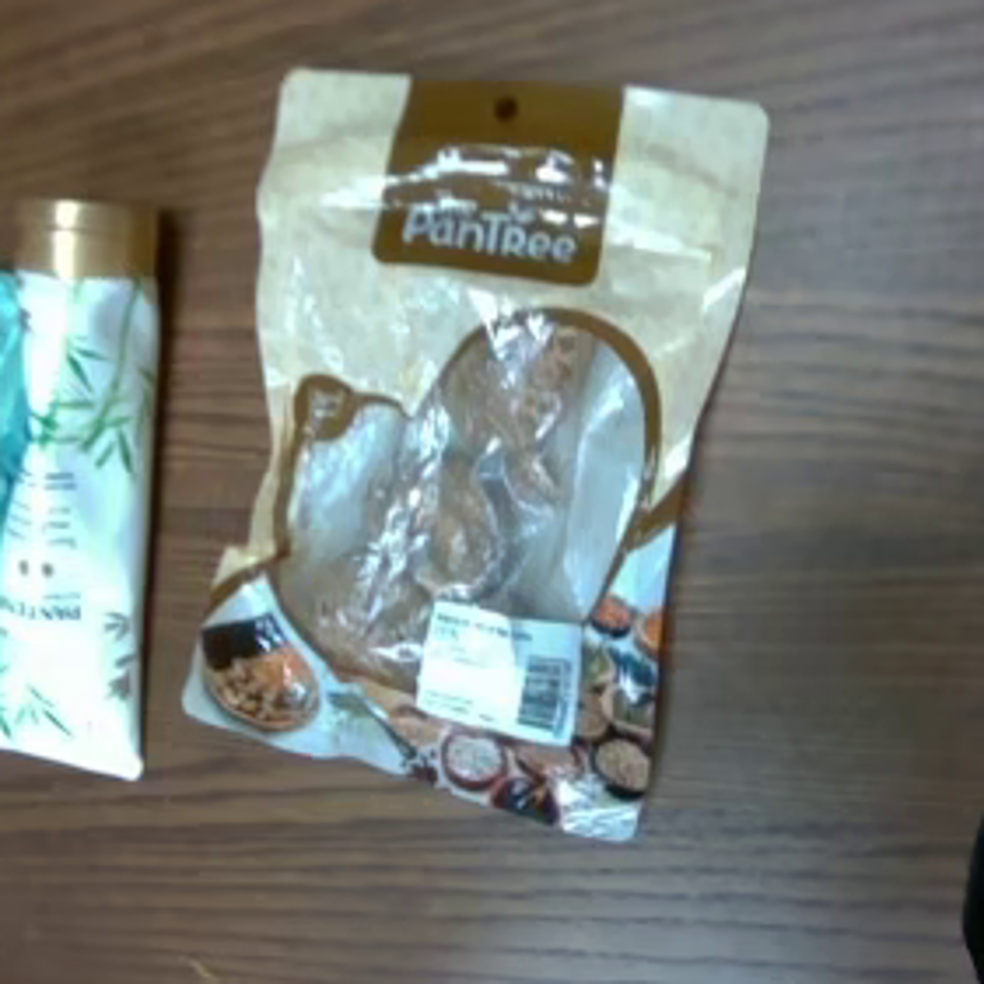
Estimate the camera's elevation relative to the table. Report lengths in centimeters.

36.5

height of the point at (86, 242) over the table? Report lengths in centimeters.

4.3

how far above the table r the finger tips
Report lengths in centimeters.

27.7

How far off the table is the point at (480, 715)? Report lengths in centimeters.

2.5

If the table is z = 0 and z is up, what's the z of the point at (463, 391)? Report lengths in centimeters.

2.5

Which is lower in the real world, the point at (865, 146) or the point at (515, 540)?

point at (865, 146)

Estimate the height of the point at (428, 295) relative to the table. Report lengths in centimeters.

3.2

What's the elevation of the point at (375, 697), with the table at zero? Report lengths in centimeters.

2.6

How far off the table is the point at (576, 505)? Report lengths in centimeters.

1.9

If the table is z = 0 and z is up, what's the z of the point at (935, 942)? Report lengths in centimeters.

0.0

